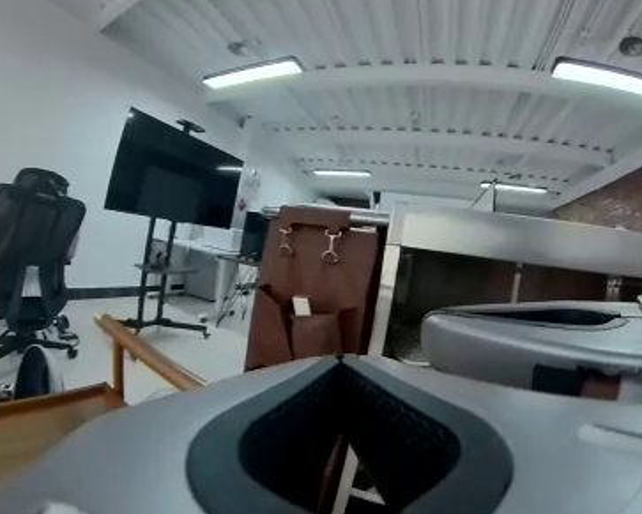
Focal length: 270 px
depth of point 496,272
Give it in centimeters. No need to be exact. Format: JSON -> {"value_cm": 75}
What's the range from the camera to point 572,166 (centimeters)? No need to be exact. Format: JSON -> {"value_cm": 320}
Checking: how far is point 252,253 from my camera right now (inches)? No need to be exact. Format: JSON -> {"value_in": 106}
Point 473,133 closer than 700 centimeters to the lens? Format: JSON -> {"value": true}
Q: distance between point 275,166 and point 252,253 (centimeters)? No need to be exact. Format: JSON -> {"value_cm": 253}
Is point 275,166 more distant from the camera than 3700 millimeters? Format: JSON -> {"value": true}
